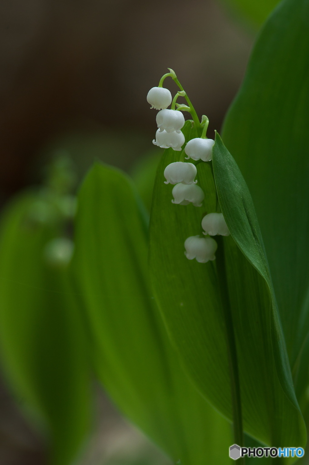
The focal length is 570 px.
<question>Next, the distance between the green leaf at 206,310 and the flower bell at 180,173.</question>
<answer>approx. 4.1 cm</answer>
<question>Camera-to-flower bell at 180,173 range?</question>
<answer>approx. 13.7 cm</answer>
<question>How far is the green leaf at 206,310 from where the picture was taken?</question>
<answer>approx. 15.6 cm</answer>
